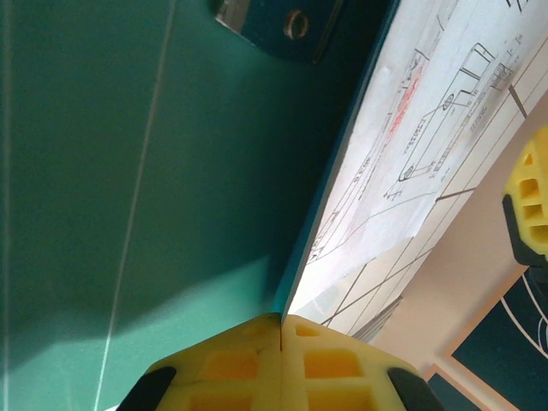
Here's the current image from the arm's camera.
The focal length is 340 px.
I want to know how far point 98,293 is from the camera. 0.072 m
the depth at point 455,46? 0.119 m
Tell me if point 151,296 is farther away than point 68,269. yes
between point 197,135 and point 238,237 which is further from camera point 238,237
